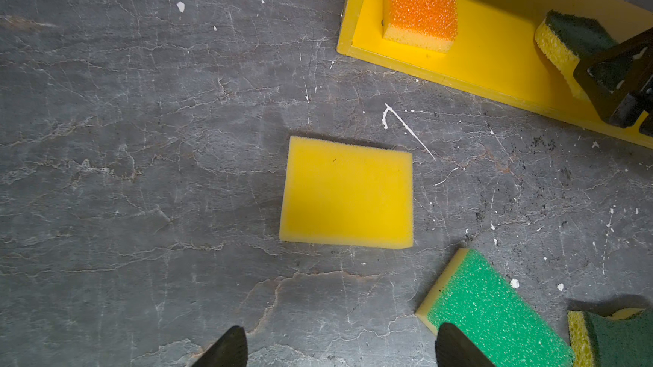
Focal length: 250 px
Is the bright green rectangular sponge located at (472, 298) more or less of a hazard to an arm working on the right side of the view than to one on the left? more
Splitting the image with a vertical line between the bright green rectangular sponge located at (472, 298) and the yellow foam sponge located at (349, 186), is the bright green rectangular sponge located at (472, 298) in the left or right part? right
